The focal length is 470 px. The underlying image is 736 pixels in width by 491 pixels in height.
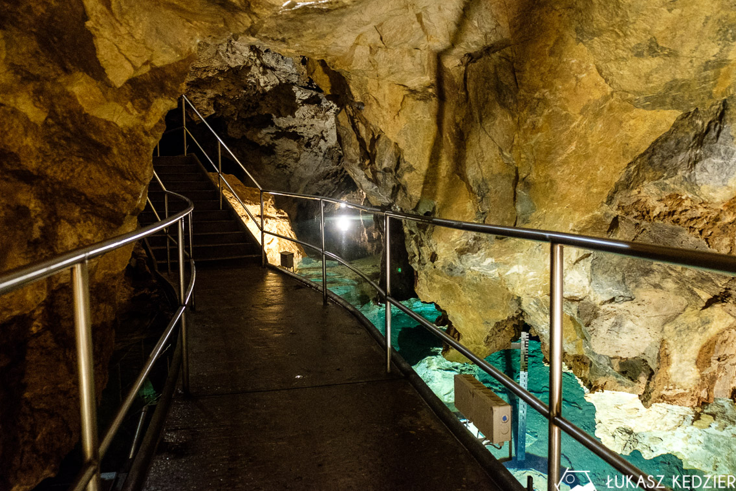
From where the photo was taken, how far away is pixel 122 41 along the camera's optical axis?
3758 mm

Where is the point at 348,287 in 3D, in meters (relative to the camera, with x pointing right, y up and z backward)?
(-0.51, -1.09, -12.16)

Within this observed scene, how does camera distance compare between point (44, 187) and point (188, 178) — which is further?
point (188, 178)

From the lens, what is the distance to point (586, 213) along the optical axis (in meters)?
6.01

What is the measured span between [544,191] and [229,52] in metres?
7.02

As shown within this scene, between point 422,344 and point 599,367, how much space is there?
383 cm

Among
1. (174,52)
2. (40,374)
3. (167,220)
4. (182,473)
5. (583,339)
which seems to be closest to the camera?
(182,473)

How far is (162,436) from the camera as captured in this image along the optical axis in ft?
6.80

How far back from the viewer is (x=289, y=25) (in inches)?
188

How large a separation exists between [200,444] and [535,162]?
16.7 feet

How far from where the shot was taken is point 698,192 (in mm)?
5399

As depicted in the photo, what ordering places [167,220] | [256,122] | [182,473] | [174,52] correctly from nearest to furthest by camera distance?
1. [182,473]
2. [167,220]
3. [174,52]
4. [256,122]

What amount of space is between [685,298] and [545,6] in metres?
4.20

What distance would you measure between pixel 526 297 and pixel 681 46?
4.30m

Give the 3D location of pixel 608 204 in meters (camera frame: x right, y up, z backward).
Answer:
(3.02, 0.52, -5.91)

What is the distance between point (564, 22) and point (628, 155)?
1.75 meters

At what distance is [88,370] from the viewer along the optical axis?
109 centimetres

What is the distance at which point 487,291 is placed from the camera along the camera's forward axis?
8.97 m

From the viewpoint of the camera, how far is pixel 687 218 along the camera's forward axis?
568 cm

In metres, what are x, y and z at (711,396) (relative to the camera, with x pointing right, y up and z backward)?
(4.89, -2.14, -6.66)

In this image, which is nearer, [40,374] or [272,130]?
[40,374]

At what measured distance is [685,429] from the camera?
22.6 feet

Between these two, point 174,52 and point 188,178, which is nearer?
point 174,52
